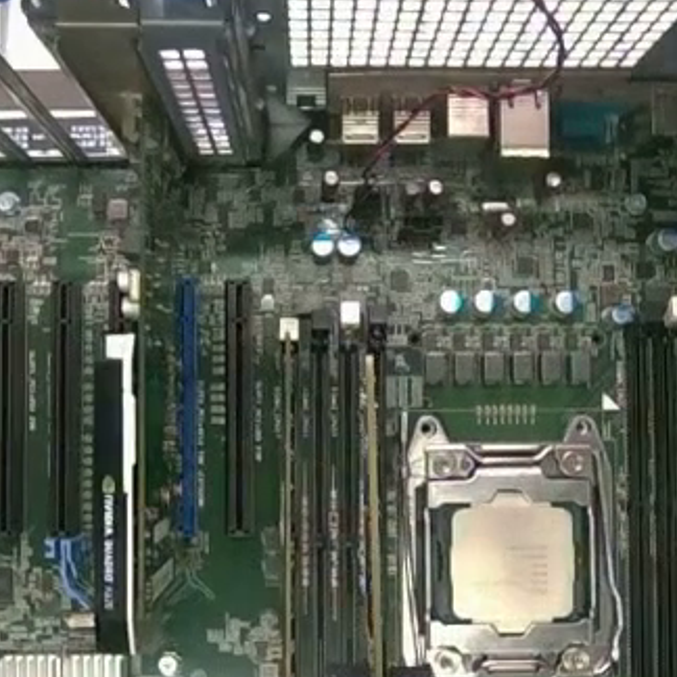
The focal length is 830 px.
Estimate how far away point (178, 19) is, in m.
0.192
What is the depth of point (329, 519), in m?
0.295
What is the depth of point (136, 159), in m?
0.231
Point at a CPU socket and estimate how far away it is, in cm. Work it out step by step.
Position in the image: (508, 573)
Opposite edges: (406, 547), (613, 547)
Apparent size = 613 - 406 = 207 px
Real size ≈ 7.4 cm
Distance = focal length × real size / apparent size = 830 × 7.4 / 207 = 29.7 cm
